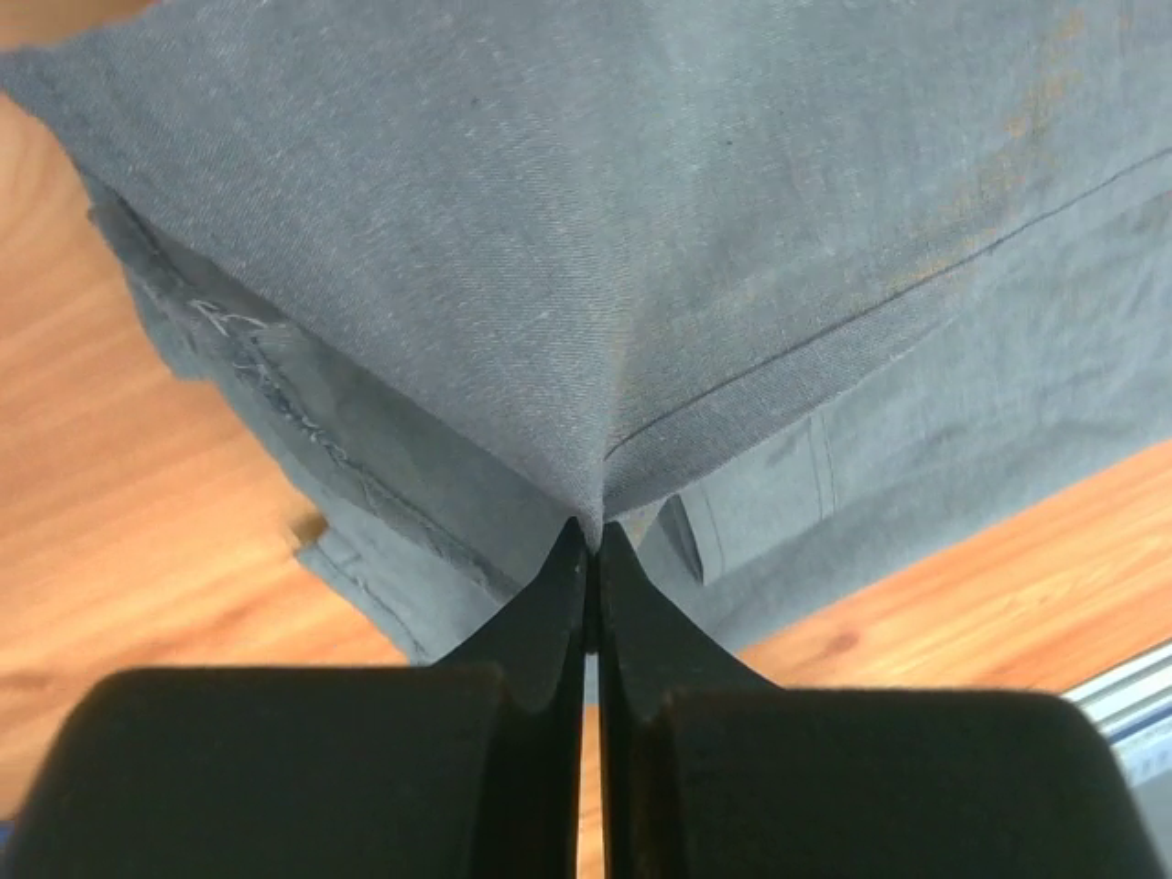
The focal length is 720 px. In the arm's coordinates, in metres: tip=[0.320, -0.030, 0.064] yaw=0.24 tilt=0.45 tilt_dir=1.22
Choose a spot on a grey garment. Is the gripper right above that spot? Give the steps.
Grey garment: pixel (616, 233)
Spot straight below the gripper: (547, 436)
Error right in the image ≈ 0.016 m
Error up in the image ≈ 0.054 m
Image right, in the arm's axes = (cos(yaw), sin(yaw)) = (cos(0.24), sin(0.24)) = (0.971, 0.238)
Image up, in the arm's axes = (-sin(yaw), cos(yaw)) = (-0.238, 0.971)
Move = error right × image right + error up × image up = 0.016 × (0.971, 0.238) + 0.054 × (-0.238, 0.971) = (0.003, 0.056) m
Target = tip + move = (0.320, -0.030) + (0.003, 0.056) = (0.323, 0.026) m
Length of the move = √(0.003² + 0.056²) = 0.056 m
Lined up (within 0.02 m)? 0.056 ≥ 0.02, so no
